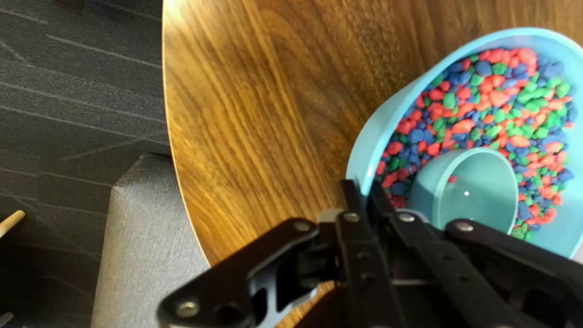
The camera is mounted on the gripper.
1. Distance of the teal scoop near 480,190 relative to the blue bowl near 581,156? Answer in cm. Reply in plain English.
approx 6.0 cm
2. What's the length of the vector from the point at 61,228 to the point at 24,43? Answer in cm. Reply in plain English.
Looks like 71.4 cm.
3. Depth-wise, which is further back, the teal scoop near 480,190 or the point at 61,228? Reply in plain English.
That would be the point at 61,228.
